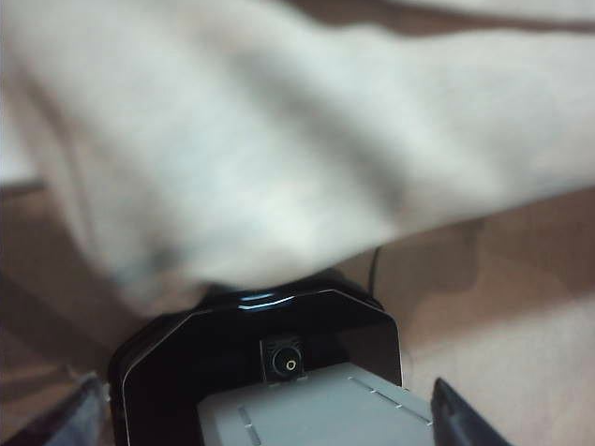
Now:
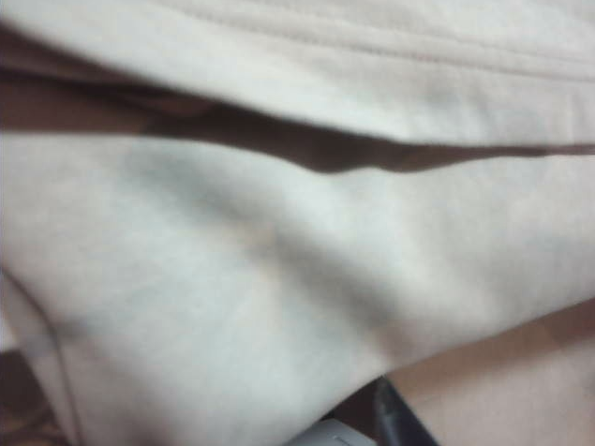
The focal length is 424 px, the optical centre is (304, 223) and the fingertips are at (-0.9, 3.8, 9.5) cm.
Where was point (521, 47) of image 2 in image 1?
out of view
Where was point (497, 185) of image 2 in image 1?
[496, 60]
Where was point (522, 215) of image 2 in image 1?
[522, 90]
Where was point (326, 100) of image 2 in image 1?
out of view
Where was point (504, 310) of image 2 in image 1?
[507, 186]
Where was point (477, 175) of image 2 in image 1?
[477, 47]
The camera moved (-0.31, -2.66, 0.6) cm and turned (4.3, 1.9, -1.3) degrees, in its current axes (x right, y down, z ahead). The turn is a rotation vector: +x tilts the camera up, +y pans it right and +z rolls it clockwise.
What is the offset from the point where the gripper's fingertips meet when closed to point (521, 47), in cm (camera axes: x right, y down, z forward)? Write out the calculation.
Same point in image 1: out of view, so can't triangulate
Depth ≈ 11.1 cm
Right of the camera = (x - centre x) × depth / focal length = (521 - 304) × 11.1 / 424 = 5.7 cm
Down from the camera = (y - centre y) × depth / focal length = (47 - 223) × 11.1 / 424 = -4.6 cm
Offset = (right, down, depth) - fingertips = (5.7, -4.6, 11.1) - (-0.9, 3.8, 9.5) = (6.6, -8.4, 1.6) cm
Between the fingers? no
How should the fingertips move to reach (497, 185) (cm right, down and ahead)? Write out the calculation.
Same point in image 1: (496, 60)
Lens distortion: small
Without the rotation = (496, 60) rotated by (-4.3, -1.9, 1.3) degrees = (478, 102)
Disparity in y = 102 - 185 = -83 px
Pixels from centre = 102 - 223 = -121 px
Depth = (focal length × move down - pixels from centre × move ahead) / disparity = (424 × (-2.66) - (-121) × 0.6) / (-83) = (-1127.84 - (-72.6)) / (-83) = -1055.24 / (-83) = 12.7 cm
Right of the camera = (x - centre x) × depth / focal length = (497 - 304) × 12.7 / 424 = 5.8 cm
Down from the camera = (y - centre y) × depth / focal length = (185 - 223) × 12.7 / 424 = -1.1 cm
Offset = (right, down, depth) - fingertips = (5.8, -1.1, 12.7) - (-0.9, 3.8, 9.5) = (6.7, -4.9, 3.2) cm
Between the fingers? no
